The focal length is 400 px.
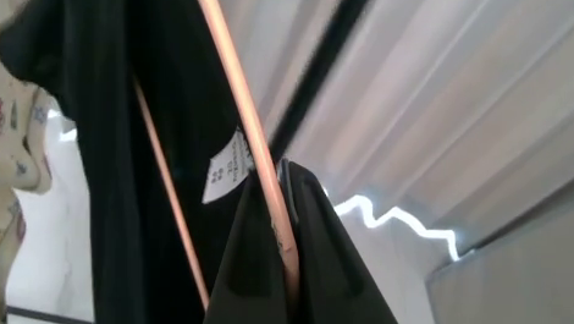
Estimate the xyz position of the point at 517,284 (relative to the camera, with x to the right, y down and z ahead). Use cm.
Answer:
(72.2, 38.8, 130.0)

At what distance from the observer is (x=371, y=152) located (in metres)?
1.425

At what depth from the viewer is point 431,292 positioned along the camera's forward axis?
1.591 metres

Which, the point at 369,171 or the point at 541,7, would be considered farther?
the point at 369,171

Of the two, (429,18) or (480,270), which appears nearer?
(429,18)

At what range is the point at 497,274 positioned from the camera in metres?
1.372

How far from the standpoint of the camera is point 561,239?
122.8 centimetres

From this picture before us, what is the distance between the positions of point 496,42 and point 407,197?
0.700 m

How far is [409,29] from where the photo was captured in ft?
3.482

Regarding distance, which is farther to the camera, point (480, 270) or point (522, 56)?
point (480, 270)

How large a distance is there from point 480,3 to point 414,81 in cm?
25.3

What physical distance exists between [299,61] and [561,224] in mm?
909

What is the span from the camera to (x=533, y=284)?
125.9 cm

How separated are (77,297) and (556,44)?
4.678 ft

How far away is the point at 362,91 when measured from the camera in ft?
4.013

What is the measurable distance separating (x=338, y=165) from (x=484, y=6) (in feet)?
2.267

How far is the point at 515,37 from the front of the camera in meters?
1.049

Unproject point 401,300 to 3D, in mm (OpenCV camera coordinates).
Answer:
(428, 524, 1519)

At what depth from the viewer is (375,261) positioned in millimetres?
1561

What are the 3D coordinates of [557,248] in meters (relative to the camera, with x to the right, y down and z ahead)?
(0.790, 0.257, 1.226)

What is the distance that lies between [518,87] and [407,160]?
0.403 m
